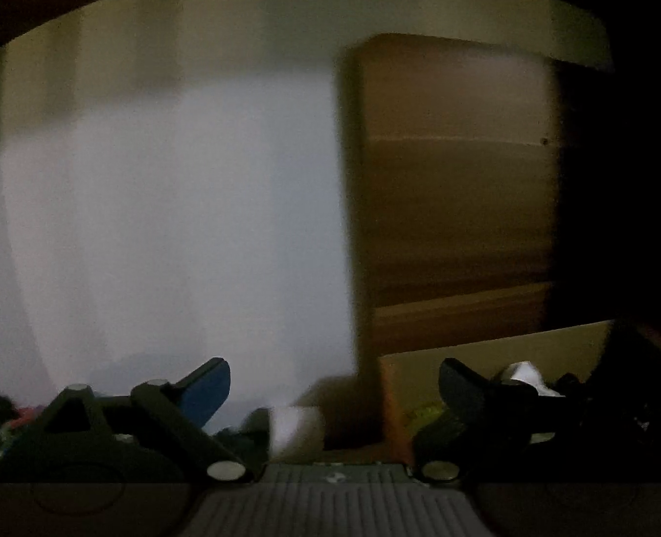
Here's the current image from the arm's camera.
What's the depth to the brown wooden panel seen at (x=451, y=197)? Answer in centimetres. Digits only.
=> 28.9
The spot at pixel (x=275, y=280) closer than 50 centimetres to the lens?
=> Yes
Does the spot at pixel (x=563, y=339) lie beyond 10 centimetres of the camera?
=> Yes
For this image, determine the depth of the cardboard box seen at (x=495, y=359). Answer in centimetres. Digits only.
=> 28.8
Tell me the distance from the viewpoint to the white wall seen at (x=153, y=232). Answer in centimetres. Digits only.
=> 29.0
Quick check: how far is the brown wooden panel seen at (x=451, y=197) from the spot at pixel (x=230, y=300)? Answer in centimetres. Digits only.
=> 20.9
